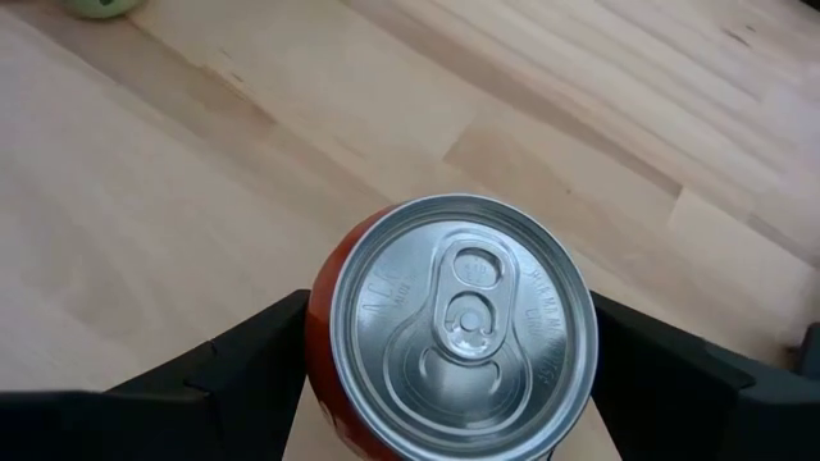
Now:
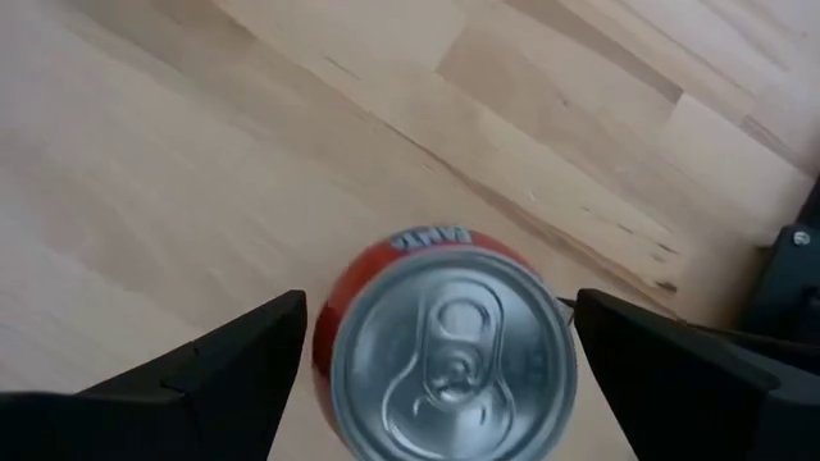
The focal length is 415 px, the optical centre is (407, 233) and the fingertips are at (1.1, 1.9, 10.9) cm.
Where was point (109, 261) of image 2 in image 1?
[93, 311]
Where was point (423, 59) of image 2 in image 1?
[431, 147]
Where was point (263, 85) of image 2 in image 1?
[277, 161]
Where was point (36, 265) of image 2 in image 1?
[18, 311]
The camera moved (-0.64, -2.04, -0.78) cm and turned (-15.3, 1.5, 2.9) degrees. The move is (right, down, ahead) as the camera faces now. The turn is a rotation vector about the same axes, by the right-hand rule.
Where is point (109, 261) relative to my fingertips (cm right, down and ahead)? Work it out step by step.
In image 1: (93, 311)
Lens distortion: small
Corrected for the turn = (93, 311) rotated by (15.3, -1.5, -2.9) degrees = (83, 216)
Shift in y = 216 - 261 = -45 px
Pixels from centre = 216 - 233 = -17 px
Depth = (focal length * move down - pixels from centre * move ahead) / shift = (415 * (-2.04) - (-17) * (-0.78)) / (-45) = (-846.6 - 13.26) / (-45) = -859.86 / (-45) = 19.1 cm
Right of the camera: about -13.9 cm
Down from the camera: about 1.3 cm
From the fingertips = (right, down, depth) - fingertips = (-13.9, 1.3, 19.1) - (1.1, 1.9, 10.9) = (-15.0, -0.6, 8.2) cm
Between the fingers? no
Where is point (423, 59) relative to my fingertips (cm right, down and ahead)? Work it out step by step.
In image 1: (431, 147)
Lens distortion: small
Corrected for the turn = (431, 147) rotated by (15.3, -1.5, -2.9) degrees = (414, 21)
Shift in y = 21 - 59 = -38 px
Pixels from centre = 21 - 233 = -212 px
Depth = (focal length * move down - pixels from centre * move ahead) / shift = (415 * (-2.04) - (-212) * (-0.78)) / (-38) = (-846.6 - 165.36) / (-38) = -1011.96 / (-38) = 26.6 cm
Right of the camera = (x - centre x) * depth / focal length = (423 - 407) * 26.6 / 415 = 1.0 cm
Down from the camera = (y - centre y) * depth / focal length = (59 - 233) * 26.6 / 415 = -11.2 cm
From the fingertips = (right, down, depth) - fingertips = (1.0, -11.2, 26.6) - (1.1, 1.9, 10.9) = (-0.1, -13.1, 15.7) cm
Between the fingers? no
